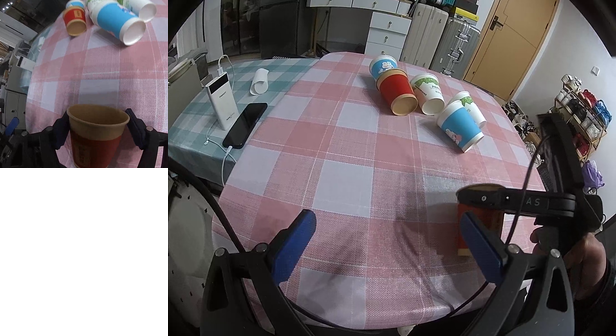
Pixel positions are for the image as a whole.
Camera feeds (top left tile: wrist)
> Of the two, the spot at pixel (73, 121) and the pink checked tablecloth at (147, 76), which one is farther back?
The pink checked tablecloth at (147, 76) is the farther one.
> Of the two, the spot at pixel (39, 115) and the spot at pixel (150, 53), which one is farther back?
The spot at pixel (39, 115) is the farther one.
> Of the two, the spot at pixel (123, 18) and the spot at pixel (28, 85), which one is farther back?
The spot at pixel (28, 85) is the farther one.
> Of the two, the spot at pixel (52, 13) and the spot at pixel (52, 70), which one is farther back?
The spot at pixel (52, 13) is the farther one.
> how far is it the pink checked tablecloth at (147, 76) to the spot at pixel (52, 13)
Estimated: 203 cm.
